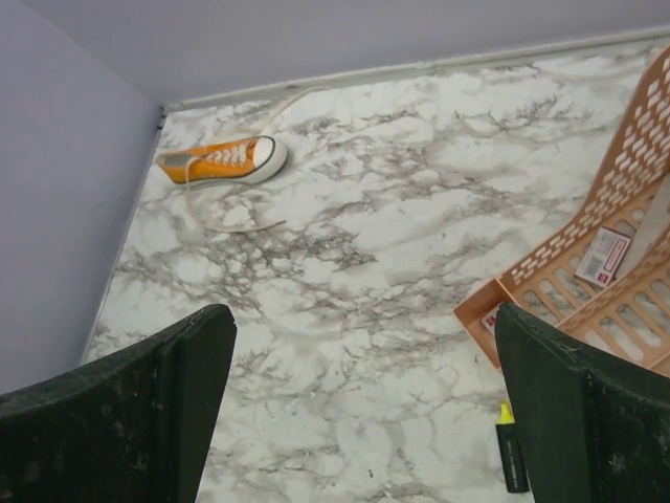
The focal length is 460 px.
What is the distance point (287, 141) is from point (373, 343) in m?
0.410

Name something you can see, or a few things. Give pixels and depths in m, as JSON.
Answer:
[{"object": "small red-and-white card", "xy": [603, 256], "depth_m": 0.511}]

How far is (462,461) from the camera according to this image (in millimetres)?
526

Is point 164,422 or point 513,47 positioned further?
point 513,47

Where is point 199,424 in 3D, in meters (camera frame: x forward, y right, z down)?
(0.124, -0.036, 0.046)

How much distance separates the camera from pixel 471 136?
2.199 ft

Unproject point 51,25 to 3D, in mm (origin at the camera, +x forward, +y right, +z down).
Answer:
(882, -517, -414)

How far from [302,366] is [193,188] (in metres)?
0.438

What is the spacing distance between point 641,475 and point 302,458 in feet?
2.024

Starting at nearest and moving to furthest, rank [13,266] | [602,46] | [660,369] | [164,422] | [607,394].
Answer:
[607,394] < [164,422] < [660,369] < [602,46] < [13,266]

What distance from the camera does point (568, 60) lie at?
25.23 inches

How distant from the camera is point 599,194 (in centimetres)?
45.8

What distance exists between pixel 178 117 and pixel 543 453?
1.037 metres

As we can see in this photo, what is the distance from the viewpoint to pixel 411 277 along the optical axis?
636 millimetres

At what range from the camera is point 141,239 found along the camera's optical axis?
3.022ft

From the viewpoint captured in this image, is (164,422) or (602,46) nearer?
(164,422)

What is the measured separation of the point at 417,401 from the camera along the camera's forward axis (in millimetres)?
574

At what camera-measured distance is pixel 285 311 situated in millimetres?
712
